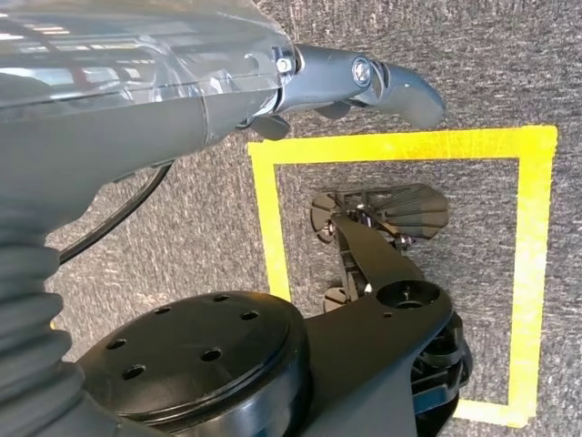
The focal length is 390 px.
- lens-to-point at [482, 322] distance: 26.7 inches.
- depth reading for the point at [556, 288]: 24.3 inches.
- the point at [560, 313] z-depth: 24.8 inches.
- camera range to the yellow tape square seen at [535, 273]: 24.3 inches.
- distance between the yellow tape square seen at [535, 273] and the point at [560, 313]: 3.5 inches.
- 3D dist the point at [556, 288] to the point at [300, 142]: 19.2 inches.
